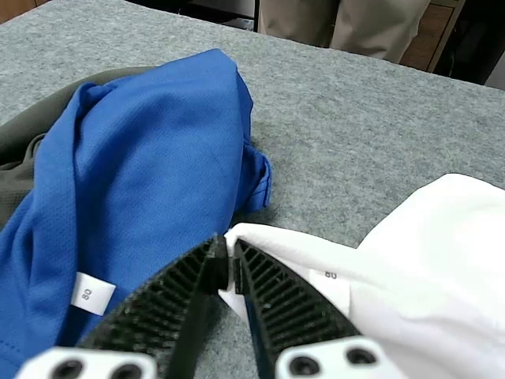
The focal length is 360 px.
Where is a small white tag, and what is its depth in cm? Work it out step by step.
Location: (91, 295)
Opposite edges: (74, 287), (109, 301)
Size in pixels = sqrt((109 - 74)**2 + (301 - 287)**2) = 38 px
True size ~ 1.7 cm
Depth = focal length * true size / size in pixels = 360 * 1.7 / 38 = 16.1 cm
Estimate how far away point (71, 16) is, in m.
0.477
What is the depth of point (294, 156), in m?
0.270
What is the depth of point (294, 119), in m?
0.302
